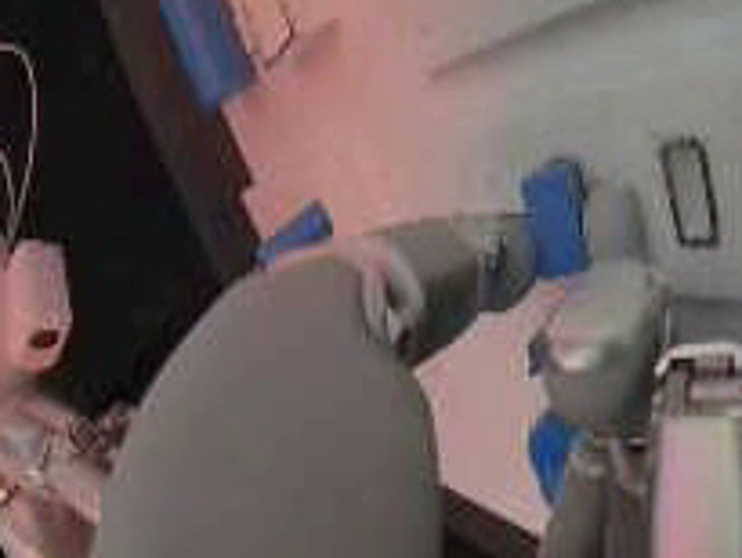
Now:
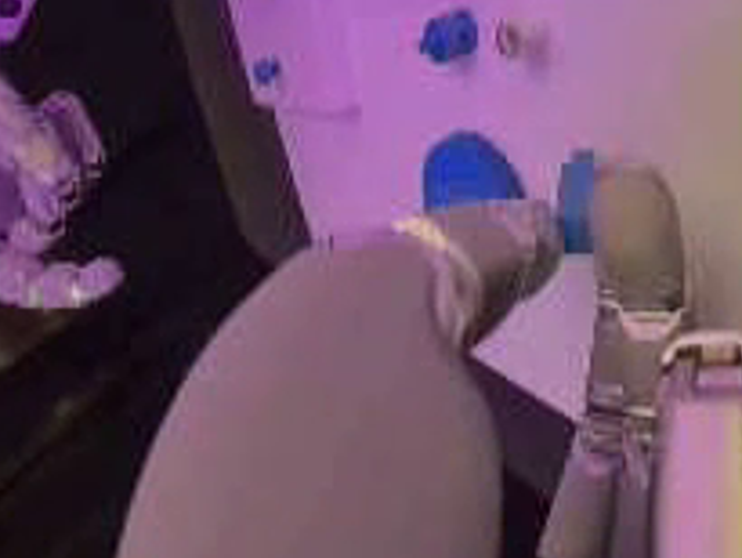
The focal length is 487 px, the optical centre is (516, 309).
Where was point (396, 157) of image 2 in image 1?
[492, 418]
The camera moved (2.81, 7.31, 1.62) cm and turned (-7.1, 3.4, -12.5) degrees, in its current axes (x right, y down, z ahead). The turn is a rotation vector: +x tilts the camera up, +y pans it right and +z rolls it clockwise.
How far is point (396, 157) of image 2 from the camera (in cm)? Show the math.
Same point in image 1: (492, 418)
Lens distortion: too large to triangulate
Estimated depth ≈ 24.5 cm
